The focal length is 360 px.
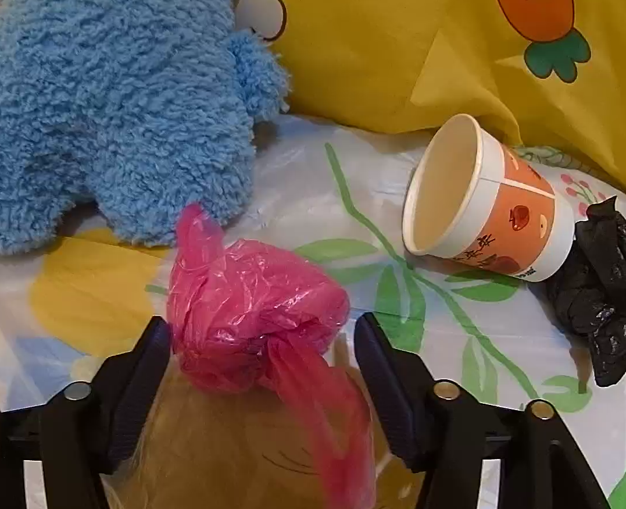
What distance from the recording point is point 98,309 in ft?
0.425

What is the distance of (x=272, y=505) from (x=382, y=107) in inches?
7.78

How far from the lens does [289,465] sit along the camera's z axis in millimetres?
113

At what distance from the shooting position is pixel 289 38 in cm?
16.8

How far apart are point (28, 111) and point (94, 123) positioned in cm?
3.1

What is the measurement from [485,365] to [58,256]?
211 millimetres

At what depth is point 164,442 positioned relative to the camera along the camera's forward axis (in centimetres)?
10.8

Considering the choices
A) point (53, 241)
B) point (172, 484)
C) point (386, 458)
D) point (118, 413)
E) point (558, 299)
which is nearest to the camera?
point (118, 413)

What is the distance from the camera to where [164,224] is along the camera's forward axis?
14.3cm

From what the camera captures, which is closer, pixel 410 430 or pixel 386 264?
pixel 410 430

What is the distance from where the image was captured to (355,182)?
196 mm

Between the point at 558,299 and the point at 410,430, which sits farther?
the point at 558,299

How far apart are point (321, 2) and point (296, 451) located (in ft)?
0.654

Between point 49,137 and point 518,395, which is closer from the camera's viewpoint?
point 49,137

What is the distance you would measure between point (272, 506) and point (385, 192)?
0.165m

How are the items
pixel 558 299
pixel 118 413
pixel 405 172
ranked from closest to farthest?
pixel 118 413 → pixel 558 299 → pixel 405 172

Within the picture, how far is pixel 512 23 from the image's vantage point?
0.200 m

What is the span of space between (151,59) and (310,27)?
0.284 feet

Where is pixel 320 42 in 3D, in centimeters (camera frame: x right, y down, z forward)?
(0.7, -11.1, 16.3)

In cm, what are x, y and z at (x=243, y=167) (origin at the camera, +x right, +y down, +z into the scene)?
(-3.1, -4.0, 15.6)

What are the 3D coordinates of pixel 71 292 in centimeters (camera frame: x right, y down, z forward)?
(-10.6, 1.9, 13.0)

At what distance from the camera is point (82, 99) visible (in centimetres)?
10.9

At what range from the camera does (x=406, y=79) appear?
0.539ft
